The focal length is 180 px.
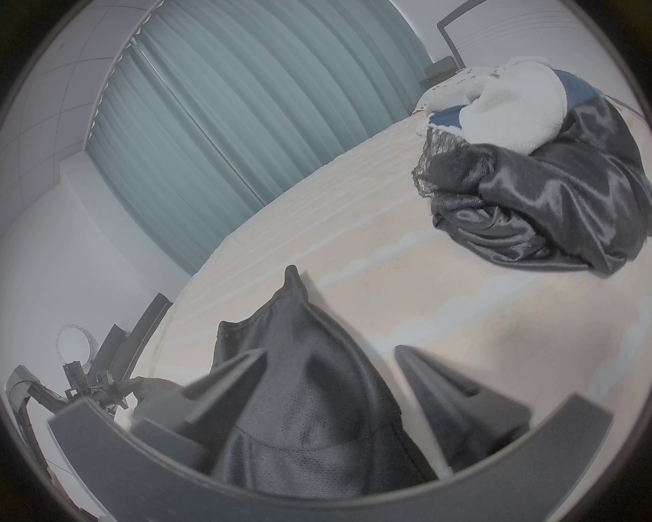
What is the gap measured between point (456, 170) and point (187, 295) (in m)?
0.908

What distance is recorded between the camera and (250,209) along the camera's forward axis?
150.2 centimetres

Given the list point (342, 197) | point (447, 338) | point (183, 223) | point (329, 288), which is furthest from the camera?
point (183, 223)

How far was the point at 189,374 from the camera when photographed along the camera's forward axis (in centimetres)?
19.2

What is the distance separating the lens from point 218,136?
3.620 feet

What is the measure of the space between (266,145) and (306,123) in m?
0.347

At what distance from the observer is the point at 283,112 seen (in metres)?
1.028

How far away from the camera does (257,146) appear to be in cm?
117.9

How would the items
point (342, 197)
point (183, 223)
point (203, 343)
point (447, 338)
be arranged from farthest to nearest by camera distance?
point (183, 223) > point (342, 197) > point (203, 343) > point (447, 338)

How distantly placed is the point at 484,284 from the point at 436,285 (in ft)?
0.098

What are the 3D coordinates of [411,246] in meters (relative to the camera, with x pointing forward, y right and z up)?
(0.138, 0.071, 0.012)

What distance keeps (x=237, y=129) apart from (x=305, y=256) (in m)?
1.487

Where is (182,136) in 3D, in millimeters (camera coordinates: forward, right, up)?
(1053, -1241, 1085)

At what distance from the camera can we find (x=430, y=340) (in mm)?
82

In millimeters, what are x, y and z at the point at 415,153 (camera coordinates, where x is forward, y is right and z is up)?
(278, 169, 202)

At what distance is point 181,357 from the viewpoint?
247 mm

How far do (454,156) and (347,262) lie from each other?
0.413ft

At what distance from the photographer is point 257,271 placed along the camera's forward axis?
0.301 meters

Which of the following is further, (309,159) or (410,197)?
(309,159)

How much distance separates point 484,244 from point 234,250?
2.256ft

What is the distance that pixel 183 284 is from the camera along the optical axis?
194.6 centimetres

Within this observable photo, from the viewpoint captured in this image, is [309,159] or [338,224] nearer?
[338,224]
